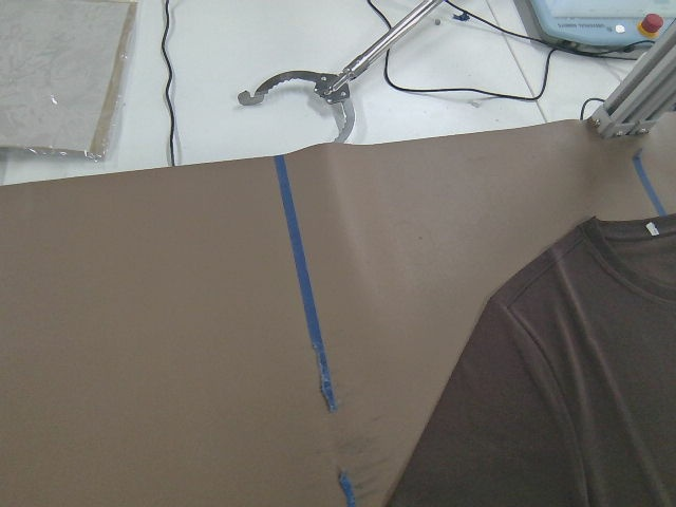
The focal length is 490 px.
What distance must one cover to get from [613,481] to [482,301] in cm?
18.0

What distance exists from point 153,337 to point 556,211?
413mm

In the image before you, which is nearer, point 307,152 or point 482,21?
point 307,152

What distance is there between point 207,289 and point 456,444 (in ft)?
0.815

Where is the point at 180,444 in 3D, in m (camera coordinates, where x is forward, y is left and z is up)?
(0.379, 0.122, -0.145)

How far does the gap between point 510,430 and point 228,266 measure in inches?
11.11

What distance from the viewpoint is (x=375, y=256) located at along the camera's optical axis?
0.467 m

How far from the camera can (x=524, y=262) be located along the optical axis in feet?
1.591

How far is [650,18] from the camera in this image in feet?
2.491

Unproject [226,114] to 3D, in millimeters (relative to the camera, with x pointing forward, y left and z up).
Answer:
(644, 147, 186)

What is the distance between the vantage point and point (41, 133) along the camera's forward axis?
584 millimetres

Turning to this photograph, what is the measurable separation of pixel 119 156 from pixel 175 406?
34.6cm

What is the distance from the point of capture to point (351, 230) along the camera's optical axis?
47.5 centimetres

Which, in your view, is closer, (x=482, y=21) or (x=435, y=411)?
(x=435, y=411)

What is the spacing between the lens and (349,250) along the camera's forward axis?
0.466m

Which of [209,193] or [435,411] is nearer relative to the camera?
[435,411]

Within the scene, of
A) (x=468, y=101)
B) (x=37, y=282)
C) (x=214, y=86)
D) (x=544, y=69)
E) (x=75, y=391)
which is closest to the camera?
(x=75, y=391)

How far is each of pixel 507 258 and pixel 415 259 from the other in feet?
0.307

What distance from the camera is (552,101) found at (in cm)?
72.7

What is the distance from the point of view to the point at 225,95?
0.657 meters

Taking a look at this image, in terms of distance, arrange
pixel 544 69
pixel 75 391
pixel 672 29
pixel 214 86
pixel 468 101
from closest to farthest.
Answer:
pixel 75 391 < pixel 672 29 < pixel 214 86 < pixel 468 101 < pixel 544 69

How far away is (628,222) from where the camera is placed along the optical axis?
1.705 feet

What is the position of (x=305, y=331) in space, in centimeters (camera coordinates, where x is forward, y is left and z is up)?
(42.9, 2.9, -6.5)
